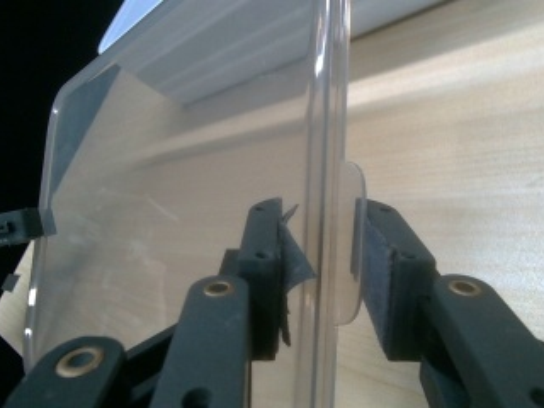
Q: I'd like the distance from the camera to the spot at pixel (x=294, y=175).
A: 19 centimeters
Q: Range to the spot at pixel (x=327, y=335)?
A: 8 centimeters
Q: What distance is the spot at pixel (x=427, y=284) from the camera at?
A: 7 centimeters
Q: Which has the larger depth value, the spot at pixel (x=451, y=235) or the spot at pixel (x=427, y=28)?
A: The spot at pixel (x=427, y=28)
